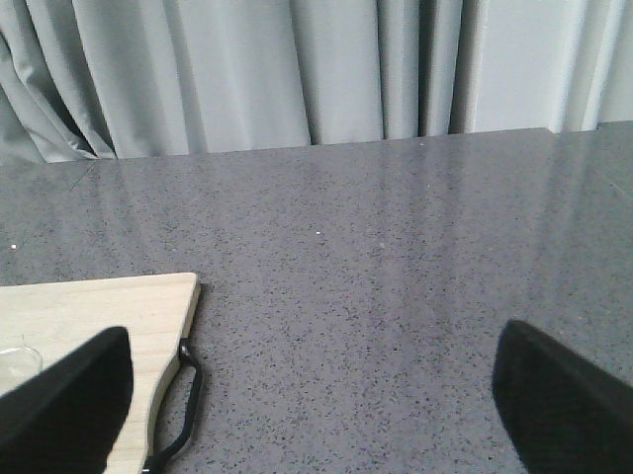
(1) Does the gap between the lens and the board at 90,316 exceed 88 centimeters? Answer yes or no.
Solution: no
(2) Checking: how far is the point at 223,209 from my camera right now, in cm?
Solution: 58.8 centimeters
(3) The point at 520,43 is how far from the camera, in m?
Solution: 0.662 meters
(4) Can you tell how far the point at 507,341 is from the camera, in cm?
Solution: 11.1 centimeters
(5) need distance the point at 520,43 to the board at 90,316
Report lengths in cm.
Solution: 62.0 centimeters
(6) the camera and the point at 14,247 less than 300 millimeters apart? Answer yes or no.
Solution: no
